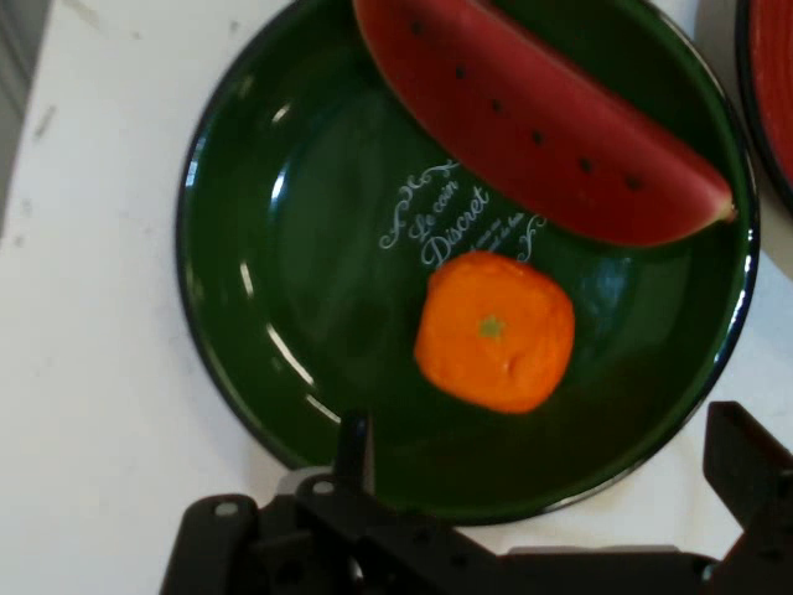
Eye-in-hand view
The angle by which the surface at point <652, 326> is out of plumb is 62°.
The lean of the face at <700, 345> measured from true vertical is 33°.
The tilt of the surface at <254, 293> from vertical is 53°.
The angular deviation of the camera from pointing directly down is 10°.
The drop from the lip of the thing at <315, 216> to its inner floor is 1.3 inches.
